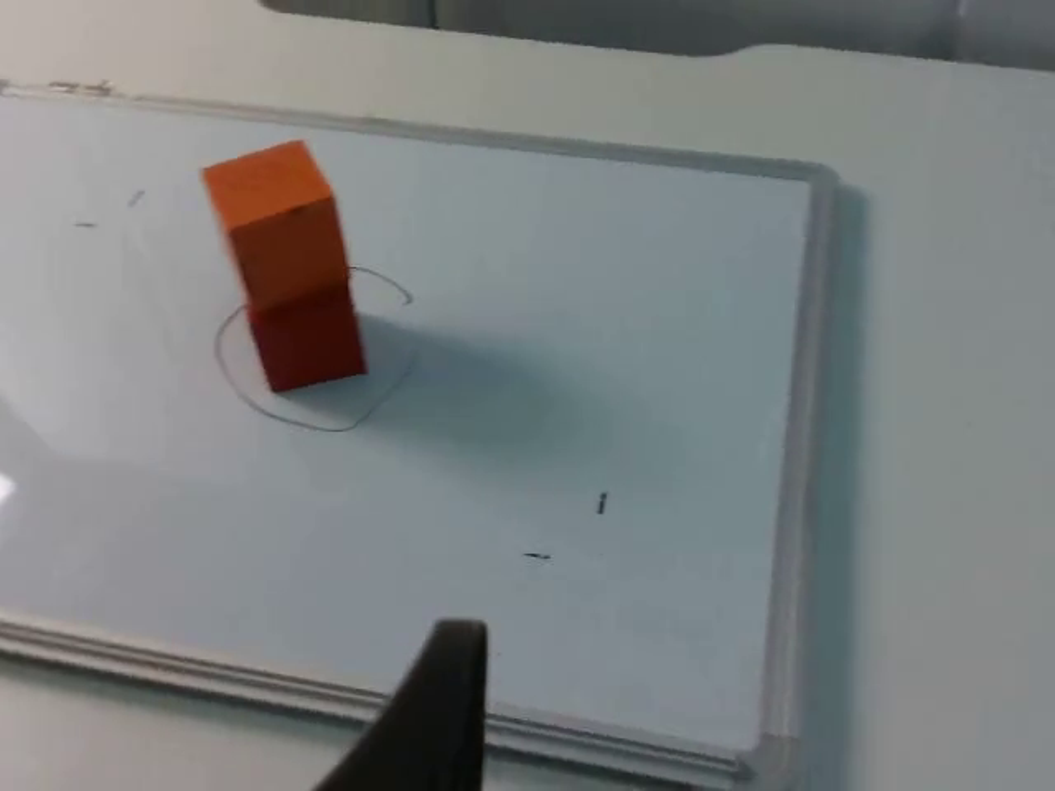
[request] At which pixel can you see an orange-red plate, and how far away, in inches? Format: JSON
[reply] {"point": null, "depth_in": null}
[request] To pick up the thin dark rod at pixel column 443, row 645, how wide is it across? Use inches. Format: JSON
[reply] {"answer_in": null}
